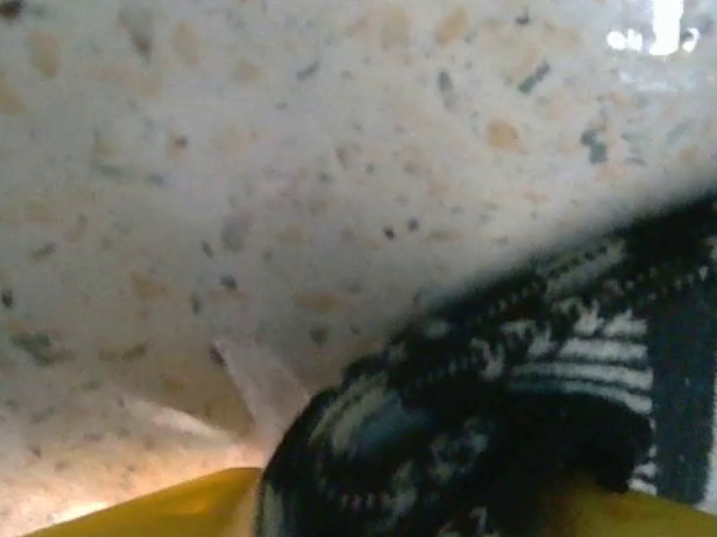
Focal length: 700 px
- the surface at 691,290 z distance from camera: 7 cm
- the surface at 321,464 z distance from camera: 7 cm
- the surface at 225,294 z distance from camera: 7 cm
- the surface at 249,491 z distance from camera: 8 cm
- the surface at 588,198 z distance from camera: 7 cm
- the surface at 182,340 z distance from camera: 7 cm
